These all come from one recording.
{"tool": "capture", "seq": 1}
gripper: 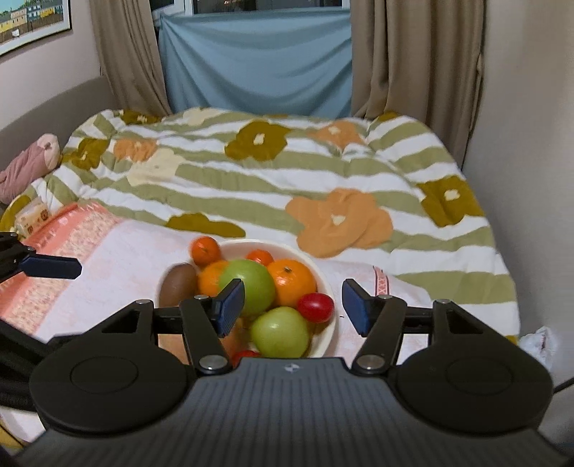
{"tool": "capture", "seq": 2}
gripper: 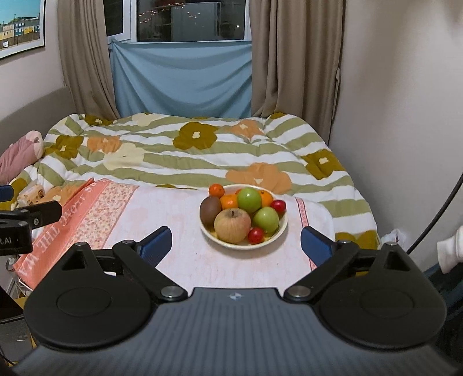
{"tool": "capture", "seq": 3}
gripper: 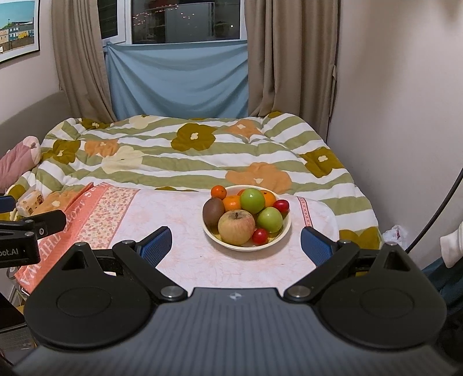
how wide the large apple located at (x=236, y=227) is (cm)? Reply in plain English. roughly 7.3 cm
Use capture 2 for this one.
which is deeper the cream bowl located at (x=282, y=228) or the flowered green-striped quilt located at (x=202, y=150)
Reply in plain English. The farther one is the flowered green-striped quilt.
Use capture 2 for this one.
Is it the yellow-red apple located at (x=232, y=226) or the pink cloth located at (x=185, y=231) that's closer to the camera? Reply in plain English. That's the yellow-red apple.
